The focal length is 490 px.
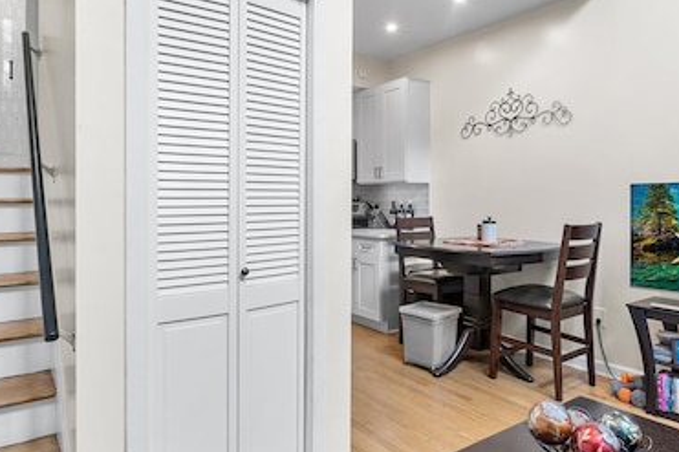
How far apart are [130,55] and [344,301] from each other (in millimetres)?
1175

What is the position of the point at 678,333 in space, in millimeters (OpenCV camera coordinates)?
(1898, 601, 2704)

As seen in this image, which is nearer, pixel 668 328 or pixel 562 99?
pixel 668 328

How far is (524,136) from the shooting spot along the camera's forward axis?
375 cm

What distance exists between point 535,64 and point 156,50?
3.04 metres

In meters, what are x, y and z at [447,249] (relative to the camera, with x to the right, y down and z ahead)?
(0.73, 0.15, 3.26)

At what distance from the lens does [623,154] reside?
315cm

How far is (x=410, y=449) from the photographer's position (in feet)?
7.79

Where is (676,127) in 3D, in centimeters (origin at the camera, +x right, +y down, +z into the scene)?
(204, -60, 288)

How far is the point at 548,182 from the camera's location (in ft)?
11.8

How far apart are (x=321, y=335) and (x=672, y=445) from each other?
118 centimetres

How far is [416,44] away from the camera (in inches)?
183

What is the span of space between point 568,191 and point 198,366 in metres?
2.88

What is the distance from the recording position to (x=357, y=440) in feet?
8.09

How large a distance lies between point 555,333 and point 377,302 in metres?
1.77

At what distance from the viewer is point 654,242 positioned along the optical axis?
2.84 meters

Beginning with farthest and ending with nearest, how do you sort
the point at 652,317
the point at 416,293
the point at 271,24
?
the point at 416,293, the point at 652,317, the point at 271,24

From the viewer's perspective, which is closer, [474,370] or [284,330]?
[284,330]

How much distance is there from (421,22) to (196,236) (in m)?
3.19

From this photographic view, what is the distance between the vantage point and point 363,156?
5102 millimetres

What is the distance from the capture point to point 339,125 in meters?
1.95

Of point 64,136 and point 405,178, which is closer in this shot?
point 64,136

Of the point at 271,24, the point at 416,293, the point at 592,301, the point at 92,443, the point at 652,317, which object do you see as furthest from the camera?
the point at 416,293
